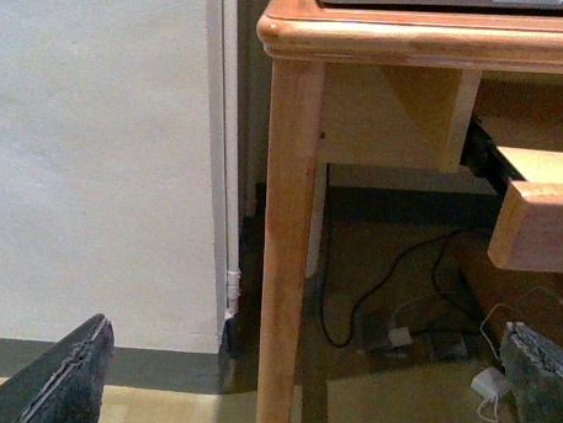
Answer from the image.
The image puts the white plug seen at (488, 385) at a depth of 985 mm.
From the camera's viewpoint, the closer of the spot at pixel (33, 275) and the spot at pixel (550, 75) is the spot at pixel (550, 75).
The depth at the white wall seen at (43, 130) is 697 mm.
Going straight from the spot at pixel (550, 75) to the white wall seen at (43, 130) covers 631 mm.
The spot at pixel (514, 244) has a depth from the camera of 275 mm.
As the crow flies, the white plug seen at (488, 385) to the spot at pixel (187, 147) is 757 mm.
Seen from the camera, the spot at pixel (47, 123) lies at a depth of 693 mm.
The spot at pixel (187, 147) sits 719 mm from the camera.
